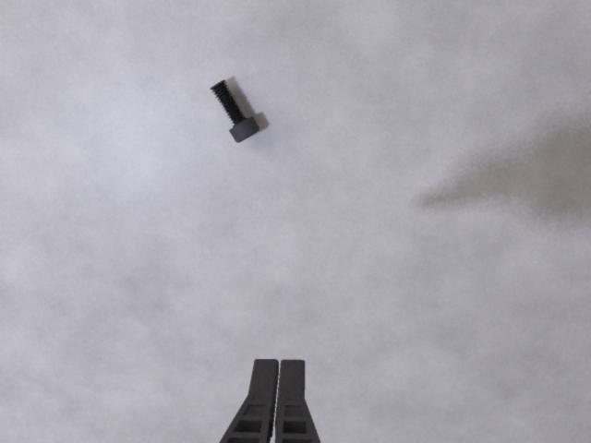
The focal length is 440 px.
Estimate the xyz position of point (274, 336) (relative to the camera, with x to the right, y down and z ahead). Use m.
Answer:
(-0.017, 0.094, 0.361)

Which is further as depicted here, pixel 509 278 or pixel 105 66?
pixel 509 278

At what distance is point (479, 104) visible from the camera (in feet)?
0.960

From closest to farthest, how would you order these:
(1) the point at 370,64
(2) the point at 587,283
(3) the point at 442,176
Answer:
(1) the point at 370,64
(3) the point at 442,176
(2) the point at 587,283

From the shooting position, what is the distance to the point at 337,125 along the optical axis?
11.87 inches

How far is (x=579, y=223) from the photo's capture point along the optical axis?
31.7cm

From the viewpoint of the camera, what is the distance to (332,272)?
1.114 feet

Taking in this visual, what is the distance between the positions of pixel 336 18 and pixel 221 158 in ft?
0.390

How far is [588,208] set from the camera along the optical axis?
1.026 ft

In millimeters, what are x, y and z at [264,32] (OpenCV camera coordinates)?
(-20, -121, 284)

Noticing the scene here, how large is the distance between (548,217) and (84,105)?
0.335m

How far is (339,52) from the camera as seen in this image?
28.6cm

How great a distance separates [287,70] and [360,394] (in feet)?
0.877

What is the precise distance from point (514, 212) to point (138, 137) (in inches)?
10.70

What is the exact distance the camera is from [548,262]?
0.328 metres

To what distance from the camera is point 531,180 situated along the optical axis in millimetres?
308

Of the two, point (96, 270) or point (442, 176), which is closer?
point (442, 176)
